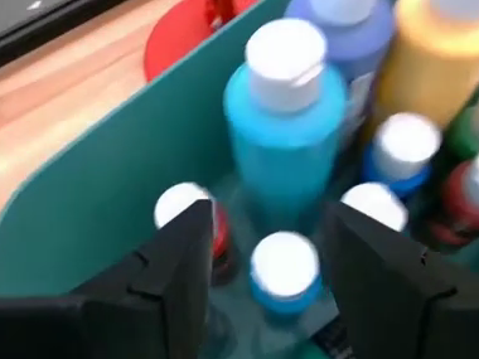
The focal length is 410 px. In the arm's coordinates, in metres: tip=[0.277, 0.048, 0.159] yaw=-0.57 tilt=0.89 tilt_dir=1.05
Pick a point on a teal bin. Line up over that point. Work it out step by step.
Teal bin: pixel (75, 221)
Going straight down, the gripper lands at: (266, 280)
Error right in the image ≈ -0.096 m
Error up in the image ≈ 0.035 m
Image right, in the arm's axes = (cos(yaw), sin(yaw)) = (cos(-0.57), sin(-0.57)) = (0.842, -0.540)
Image up, in the arm's axes = (-sin(yaw), cos(yaw)) = (0.540, 0.842)
Move = error right · image right + error up · image up = -0.096 · (0.842, -0.540) + 0.035 · (0.540, 0.842) = (-0.062, 0.081) m
Target = tip + move = (0.277, 0.048) + (-0.062, 0.081) = (0.215, 0.129) m
Distance to move = √((-0.062)² + 0.081²) = 0.102 m
Lined up before moving (within 0.02 m)? 0.102 ≥ 0.02, so no
